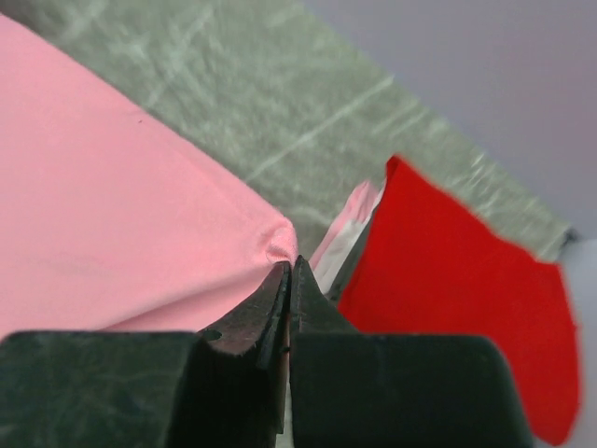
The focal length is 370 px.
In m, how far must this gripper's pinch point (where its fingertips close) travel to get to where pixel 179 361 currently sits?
0.117

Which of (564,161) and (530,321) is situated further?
(564,161)

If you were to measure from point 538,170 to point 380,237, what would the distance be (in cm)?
28.1

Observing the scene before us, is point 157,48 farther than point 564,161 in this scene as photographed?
No

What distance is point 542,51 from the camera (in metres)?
0.363

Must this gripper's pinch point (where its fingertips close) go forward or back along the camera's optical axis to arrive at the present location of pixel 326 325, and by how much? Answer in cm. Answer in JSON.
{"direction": "back", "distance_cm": 6.8}

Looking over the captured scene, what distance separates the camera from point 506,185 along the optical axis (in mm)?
502

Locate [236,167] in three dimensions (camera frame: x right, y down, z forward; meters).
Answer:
(-0.077, -0.060, 0.405)

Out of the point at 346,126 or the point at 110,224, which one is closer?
the point at 110,224

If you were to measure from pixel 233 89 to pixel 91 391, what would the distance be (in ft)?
1.425

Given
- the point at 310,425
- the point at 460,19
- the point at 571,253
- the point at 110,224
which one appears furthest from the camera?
the point at 571,253

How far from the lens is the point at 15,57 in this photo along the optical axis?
322 millimetres

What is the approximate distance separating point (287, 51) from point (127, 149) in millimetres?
248

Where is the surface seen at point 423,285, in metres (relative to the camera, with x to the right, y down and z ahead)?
(0.111, 0.060, 0.346)

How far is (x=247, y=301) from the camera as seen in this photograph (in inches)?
3.85

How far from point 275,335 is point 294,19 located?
19.22 inches

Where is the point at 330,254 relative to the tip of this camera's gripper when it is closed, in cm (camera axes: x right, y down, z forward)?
(3.1, 1.5, 23.5)

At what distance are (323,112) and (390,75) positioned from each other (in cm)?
11.8

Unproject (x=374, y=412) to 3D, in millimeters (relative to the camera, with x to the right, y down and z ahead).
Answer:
(6, 15, 30)

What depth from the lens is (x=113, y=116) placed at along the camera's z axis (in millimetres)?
318

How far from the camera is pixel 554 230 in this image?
19.97 inches

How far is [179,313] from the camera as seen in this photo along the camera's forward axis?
0.864 feet

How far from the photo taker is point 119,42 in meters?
0.402

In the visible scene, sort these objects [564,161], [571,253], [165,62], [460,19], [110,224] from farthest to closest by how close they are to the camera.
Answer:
[571,253] → [564,161] → [165,62] → [460,19] → [110,224]

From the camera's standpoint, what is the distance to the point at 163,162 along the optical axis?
0.305 meters

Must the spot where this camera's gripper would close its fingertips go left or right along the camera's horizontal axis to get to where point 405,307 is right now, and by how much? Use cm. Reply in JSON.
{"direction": "right", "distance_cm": 9.5}
